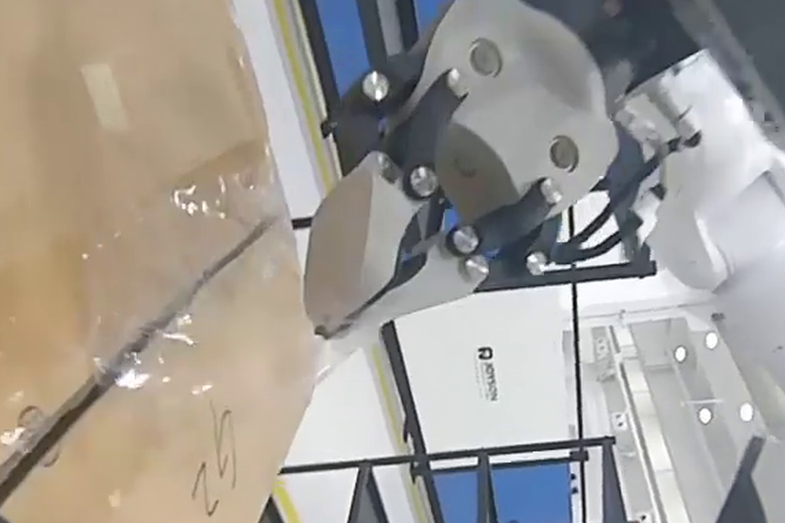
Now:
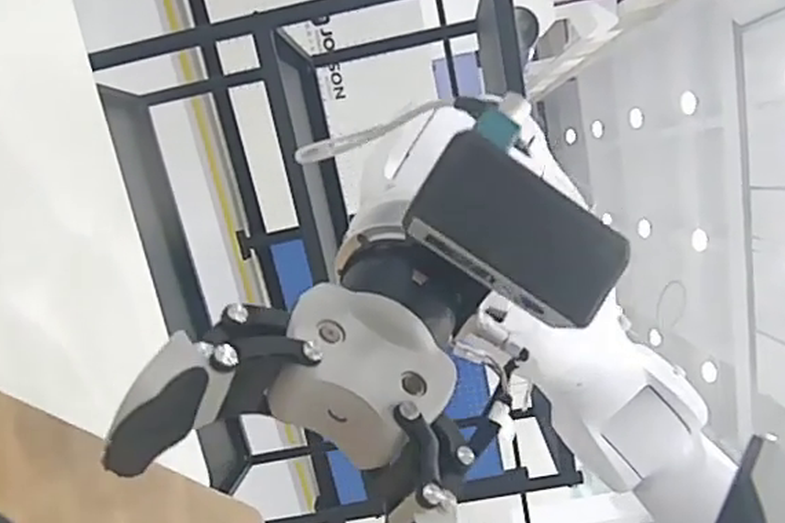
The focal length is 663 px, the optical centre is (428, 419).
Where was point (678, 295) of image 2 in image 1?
hidden
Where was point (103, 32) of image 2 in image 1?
out of view
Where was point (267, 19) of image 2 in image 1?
out of view
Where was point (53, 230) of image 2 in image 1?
out of view
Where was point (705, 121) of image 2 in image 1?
out of view
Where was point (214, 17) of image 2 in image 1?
out of view
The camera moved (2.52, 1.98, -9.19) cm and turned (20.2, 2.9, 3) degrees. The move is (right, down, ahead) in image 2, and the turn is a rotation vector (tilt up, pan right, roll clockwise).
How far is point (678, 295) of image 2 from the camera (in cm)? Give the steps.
In image 1: hidden, so can't triangulate
Estimated depth ≈ 636.6 cm
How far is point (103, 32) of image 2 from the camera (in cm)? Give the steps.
In image 1: out of view, so can't triangulate
Estimated depth ≈ 200.2 cm
